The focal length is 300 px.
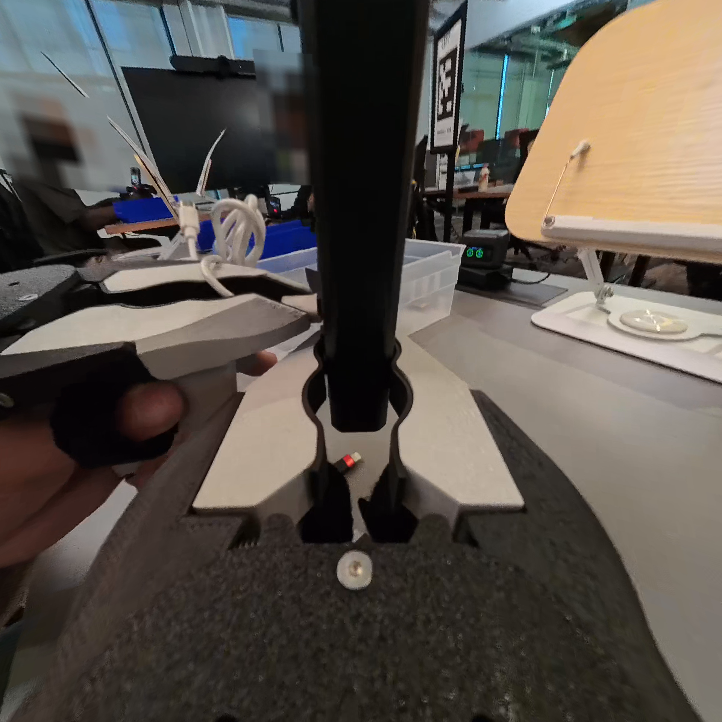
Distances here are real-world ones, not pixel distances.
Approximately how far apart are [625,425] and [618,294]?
1.084 ft

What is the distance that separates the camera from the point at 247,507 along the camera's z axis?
0.06 m

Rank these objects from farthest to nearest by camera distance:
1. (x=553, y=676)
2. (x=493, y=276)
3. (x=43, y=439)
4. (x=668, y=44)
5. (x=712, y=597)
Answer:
(x=493, y=276) > (x=668, y=44) > (x=712, y=597) > (x=43, y=439) > (x=553, y=676)

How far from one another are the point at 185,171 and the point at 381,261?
3971 mm

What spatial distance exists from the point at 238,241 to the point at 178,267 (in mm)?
33

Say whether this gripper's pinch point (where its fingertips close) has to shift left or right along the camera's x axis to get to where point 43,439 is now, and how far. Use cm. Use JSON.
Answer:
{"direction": "left", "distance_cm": 11.0}

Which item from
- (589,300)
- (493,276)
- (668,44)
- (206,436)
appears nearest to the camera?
(206,436)

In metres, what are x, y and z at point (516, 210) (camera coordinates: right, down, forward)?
(0.195, -0.188, 0.379)

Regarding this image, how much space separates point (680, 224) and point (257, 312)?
34.1 centimetres

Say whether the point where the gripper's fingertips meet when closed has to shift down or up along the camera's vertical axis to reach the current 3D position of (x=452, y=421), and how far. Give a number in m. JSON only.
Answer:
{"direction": "down", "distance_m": 0.032}

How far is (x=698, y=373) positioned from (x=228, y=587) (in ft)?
1.38

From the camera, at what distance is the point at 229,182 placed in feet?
10.79

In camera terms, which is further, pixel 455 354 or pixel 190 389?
pixel 455 354

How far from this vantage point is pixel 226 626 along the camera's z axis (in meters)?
0.04

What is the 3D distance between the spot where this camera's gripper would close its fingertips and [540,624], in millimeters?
124

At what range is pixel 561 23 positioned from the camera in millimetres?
4349

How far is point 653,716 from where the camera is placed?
1.51 inches

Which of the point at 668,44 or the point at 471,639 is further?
the point at 668,44

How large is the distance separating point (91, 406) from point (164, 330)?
3.8 centimetres

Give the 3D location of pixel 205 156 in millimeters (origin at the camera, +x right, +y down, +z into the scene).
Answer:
(-1595, -2095, 3099)

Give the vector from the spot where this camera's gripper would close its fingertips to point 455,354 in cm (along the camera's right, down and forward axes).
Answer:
(11.7, 0.7, 21.8)

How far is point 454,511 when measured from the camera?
6.3 centimetres

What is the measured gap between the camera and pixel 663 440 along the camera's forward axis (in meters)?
0.23

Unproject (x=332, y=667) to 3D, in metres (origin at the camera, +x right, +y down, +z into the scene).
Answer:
(-0.004, 0.041, 0.040)

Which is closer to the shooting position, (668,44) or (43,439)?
(43,439)

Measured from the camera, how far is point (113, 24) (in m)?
3.34

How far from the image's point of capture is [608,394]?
28.3 centimetres
